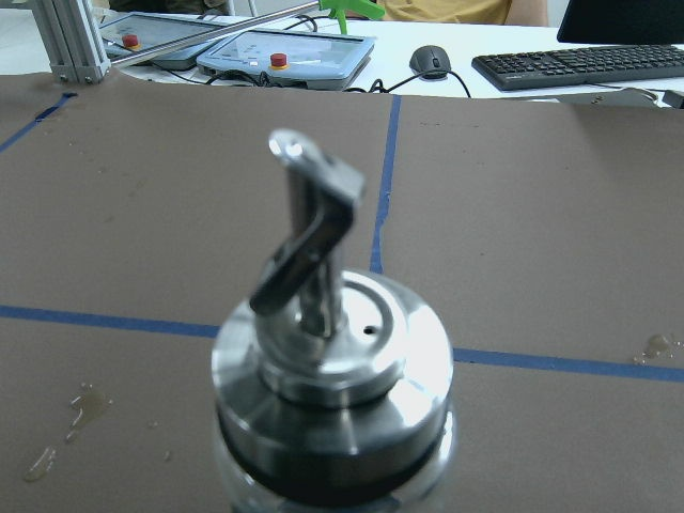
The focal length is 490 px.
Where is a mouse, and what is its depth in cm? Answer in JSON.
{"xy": [429, 59], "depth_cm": 93.6}
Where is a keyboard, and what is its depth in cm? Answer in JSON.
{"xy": [592, 64], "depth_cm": 93.4}
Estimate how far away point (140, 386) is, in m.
0.291
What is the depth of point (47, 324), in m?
0.328
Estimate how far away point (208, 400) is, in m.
0.285
